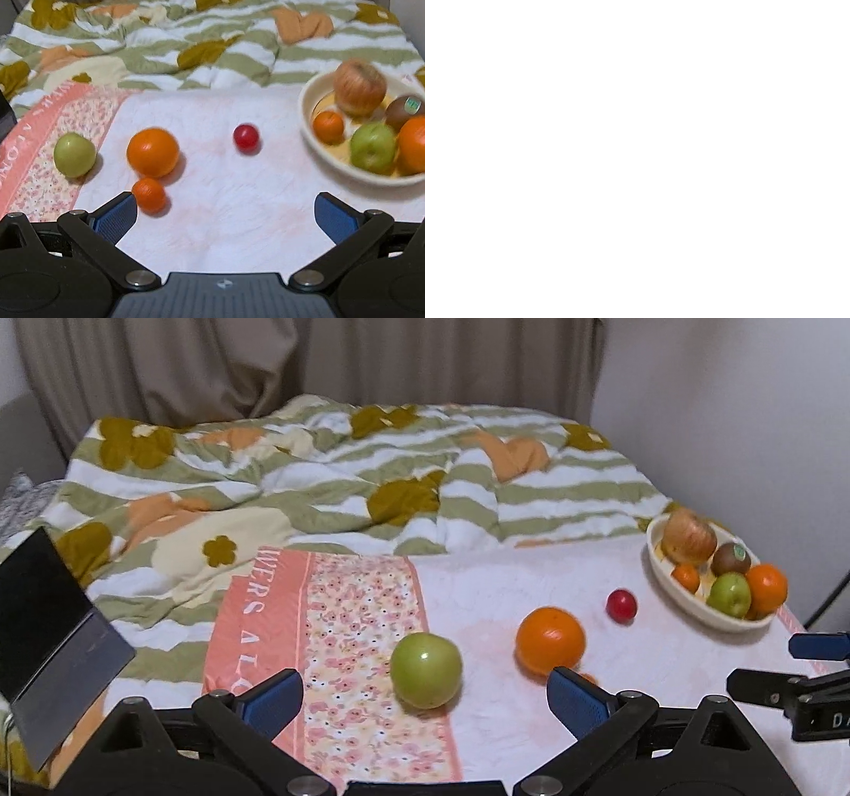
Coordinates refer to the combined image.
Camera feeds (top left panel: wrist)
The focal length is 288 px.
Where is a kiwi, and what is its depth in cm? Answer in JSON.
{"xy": [407, 111], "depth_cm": 29.3}
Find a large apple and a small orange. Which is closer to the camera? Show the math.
Large apple: pixel (359, 88), depth ≈ 30.7 cm
Small orange: pixel (148, 195), depth ≈ 26.9 cm
Depths: 26.9 < 30.7
Closer to the camera: small orange
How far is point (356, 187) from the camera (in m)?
0.280
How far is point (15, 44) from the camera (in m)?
0.939
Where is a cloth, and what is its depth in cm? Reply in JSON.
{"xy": [239, 221], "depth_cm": 27.0}
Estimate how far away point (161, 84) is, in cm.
76.0
